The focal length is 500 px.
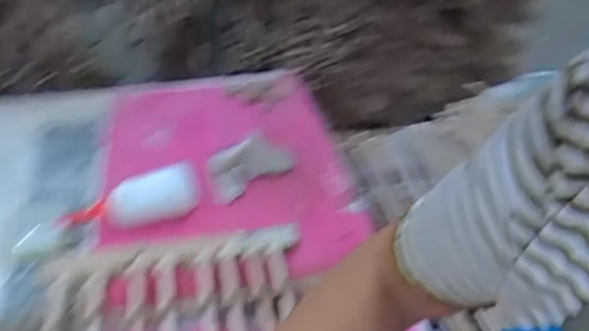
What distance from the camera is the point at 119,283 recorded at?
0.549 m

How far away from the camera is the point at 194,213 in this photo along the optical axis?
0.662 metres

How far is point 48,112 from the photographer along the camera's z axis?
32.65 inches

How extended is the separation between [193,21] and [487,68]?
3.449 feet

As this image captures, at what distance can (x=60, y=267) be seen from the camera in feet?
1.931

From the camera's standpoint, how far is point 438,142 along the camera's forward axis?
3.950 ft

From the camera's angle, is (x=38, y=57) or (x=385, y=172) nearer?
(x=385, y=172)

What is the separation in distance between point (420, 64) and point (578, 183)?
1501 mm

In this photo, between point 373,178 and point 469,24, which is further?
point 469,24

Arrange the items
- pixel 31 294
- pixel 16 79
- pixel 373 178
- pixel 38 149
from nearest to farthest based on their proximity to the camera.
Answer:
pixel 31 294 < pixel 38 149 < pixel 373 178 < pixel 16 79

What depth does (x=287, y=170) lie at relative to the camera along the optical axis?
29.08 inches

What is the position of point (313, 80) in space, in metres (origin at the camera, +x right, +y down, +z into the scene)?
(0.060, -0.274, 1.618)

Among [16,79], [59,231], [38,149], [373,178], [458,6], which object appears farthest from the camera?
[458,6]

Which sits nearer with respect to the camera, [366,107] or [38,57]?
[38,57]

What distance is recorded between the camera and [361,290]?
1.361 feet

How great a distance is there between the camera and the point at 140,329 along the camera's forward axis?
0.516 meters

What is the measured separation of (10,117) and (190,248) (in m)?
0.431

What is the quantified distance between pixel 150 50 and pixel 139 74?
139 mm

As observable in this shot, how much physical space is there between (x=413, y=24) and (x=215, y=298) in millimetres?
1299

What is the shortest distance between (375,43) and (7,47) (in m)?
1.044

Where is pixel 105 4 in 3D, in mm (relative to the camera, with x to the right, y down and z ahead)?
(-560, -476, 1484)

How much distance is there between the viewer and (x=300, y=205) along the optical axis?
0.690m

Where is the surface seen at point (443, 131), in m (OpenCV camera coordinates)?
(0.361, -0.081, 1.212)
